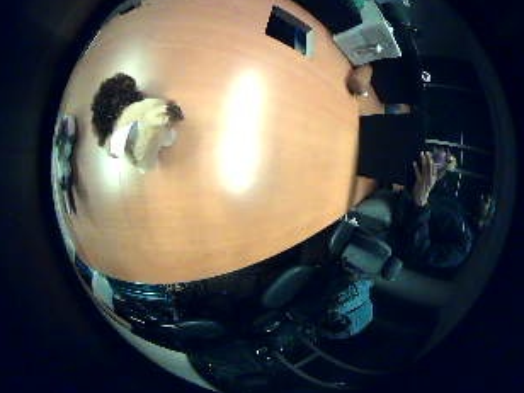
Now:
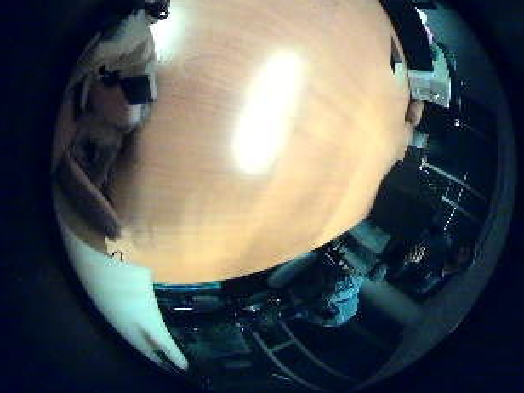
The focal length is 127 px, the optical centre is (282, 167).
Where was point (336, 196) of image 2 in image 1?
[211, 208]
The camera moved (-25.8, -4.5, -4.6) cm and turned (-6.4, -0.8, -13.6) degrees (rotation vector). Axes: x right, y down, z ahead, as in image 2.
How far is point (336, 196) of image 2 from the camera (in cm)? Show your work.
Same point in image 1: (211, 208)
Lens distortion: too large to triangulate
Depth ~ 26.4 cm
